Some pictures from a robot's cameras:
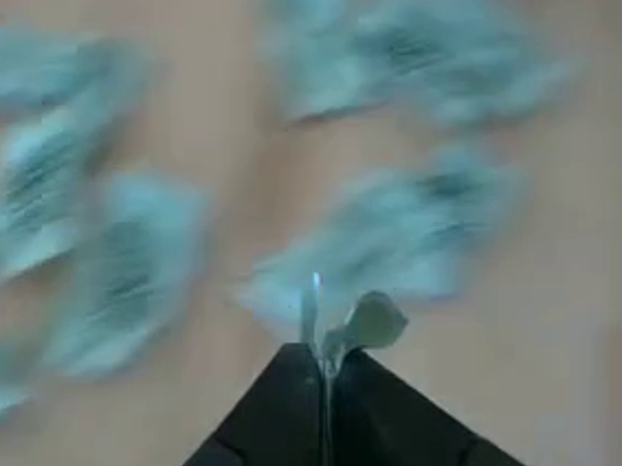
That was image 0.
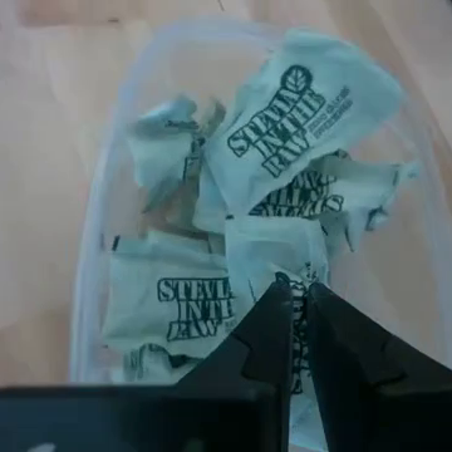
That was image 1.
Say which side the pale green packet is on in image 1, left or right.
right
